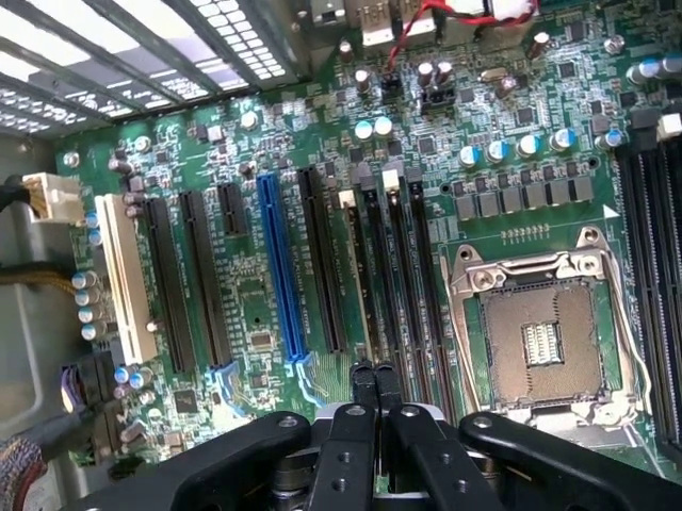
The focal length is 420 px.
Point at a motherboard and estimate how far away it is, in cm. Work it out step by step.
Position in the image: (424, 215)
Endpoints: (72, 240), (654, 240)
Span in the image = 654 − 72 = 582 px
Physical span ≈ 28.8 cm
Depth = focal length × physical span / span in the image = 420 × 28.8 / 582 = 20.8 cm
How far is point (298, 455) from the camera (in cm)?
9.9
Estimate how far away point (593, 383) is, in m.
0.19
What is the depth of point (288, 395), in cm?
21.4
